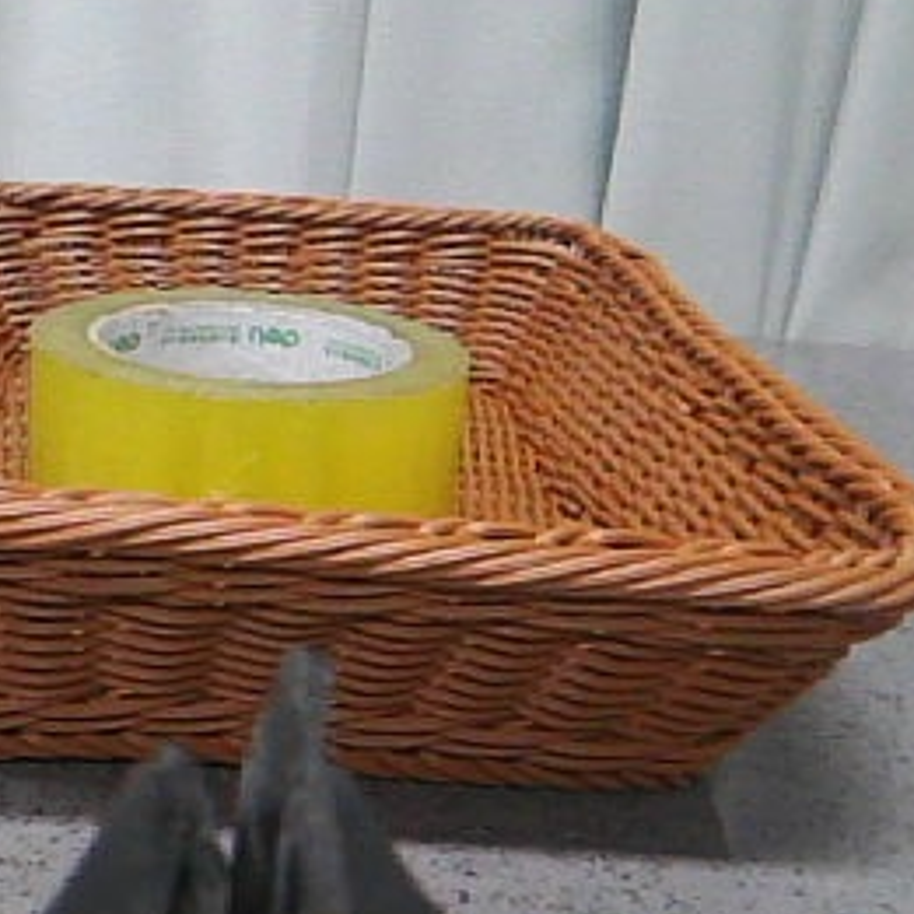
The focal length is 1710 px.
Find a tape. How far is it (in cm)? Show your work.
Pixel: (302, 400)
Edges: (32, 377), (464, 417)
Size in the image = sqrt((464 - 32)^2 + (417 - 377)^2) = 434 px
Actual size: about 10.4 cm
Distance from the camera = focal length * actual size / size in the image = 1710 * 10.4 / 434 = 41.0 cm
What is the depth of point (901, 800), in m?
0.370
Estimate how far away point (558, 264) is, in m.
0.605
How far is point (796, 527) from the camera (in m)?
0.380
